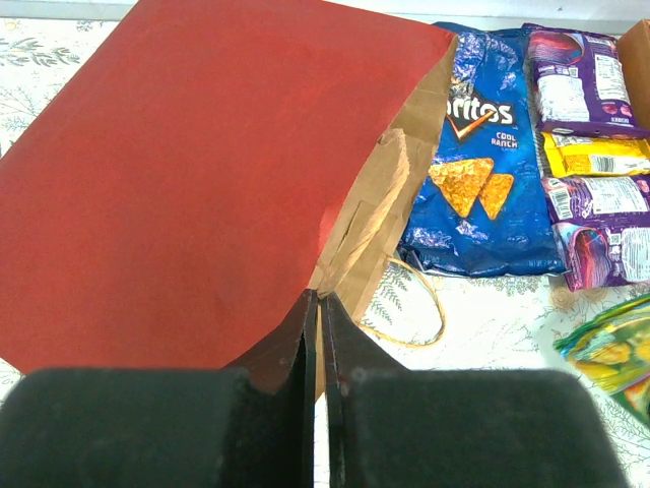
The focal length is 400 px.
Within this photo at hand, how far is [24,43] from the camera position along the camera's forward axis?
0.42m

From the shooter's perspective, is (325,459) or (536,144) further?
(536,144)

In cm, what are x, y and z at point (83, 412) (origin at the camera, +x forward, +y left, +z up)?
(3.2, 2.0, -1.3)

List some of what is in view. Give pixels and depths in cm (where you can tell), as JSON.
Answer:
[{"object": "purple packets", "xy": [583, 75], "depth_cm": 47.0}, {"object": "red paper bag", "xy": [183, 174]}, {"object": "blue chip bag", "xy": [478, 174], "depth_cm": 42.4}]

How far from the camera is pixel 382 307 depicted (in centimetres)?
39.7

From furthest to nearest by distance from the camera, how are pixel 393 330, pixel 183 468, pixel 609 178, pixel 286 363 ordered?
pixel 609 178 → pixel 393 330 → pixel 286 363 → pixel 183 468

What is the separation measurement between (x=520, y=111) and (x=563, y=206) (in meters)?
0.13

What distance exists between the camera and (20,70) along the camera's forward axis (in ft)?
1.35

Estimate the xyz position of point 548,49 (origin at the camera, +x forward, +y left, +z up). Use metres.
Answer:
(0.472, -0.268, 0.243)

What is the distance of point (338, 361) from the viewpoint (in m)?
0.08

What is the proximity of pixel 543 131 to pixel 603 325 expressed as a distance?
0.23 metres

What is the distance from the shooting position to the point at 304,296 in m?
0.14

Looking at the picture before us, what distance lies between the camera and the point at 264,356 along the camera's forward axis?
86 millimetres

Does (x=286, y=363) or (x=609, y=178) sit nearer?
(x=286, y=363)

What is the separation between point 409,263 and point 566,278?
17.1 cm

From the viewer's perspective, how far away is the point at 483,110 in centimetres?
45.2

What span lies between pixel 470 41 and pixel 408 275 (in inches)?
10.61

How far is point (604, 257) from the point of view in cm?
42.4
